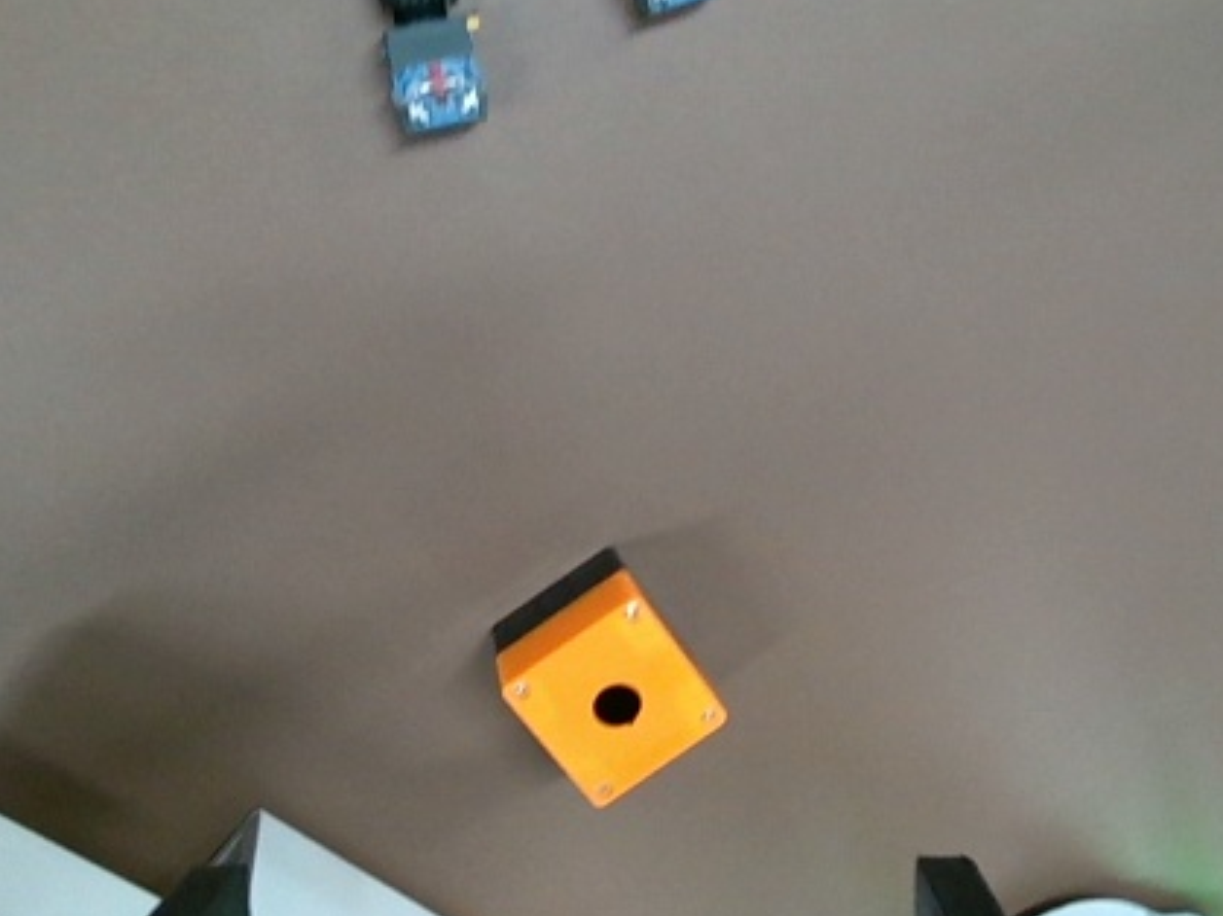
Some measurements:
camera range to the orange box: 49 centimeters
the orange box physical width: 7 centimeters
